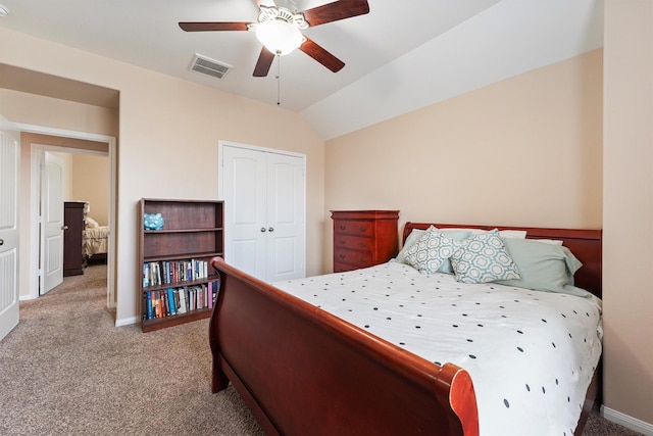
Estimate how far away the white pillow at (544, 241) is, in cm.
197.2
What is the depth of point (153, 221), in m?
2.879
